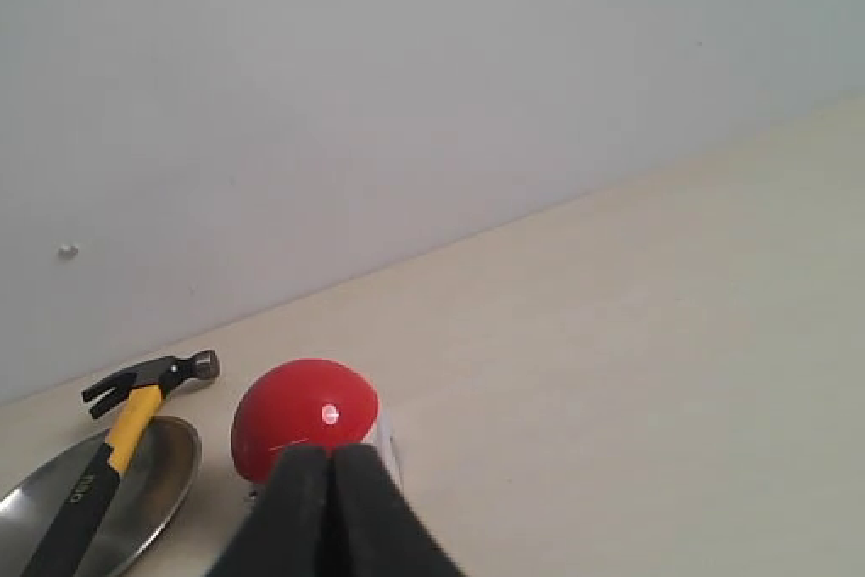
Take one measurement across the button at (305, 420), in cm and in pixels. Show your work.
Physical size ≈ 8.7 cm
Edge pixels: (231, 426), (381, 415)
Apparent size = √((381 - 231)² + (426 - 415)²) = 150 px
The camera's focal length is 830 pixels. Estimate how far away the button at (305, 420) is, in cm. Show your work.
Distance = focal length · physical size / apparent size = 830 · 8.7 / 150 = 48.1 cm
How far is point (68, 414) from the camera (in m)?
0.784
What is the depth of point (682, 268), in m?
0.519
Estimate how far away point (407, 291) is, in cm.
67.1
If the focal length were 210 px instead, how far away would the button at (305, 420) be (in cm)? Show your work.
Distance = focal length · physical size / apparent size = 210 · 8.7 / 150 = 12.2 cm
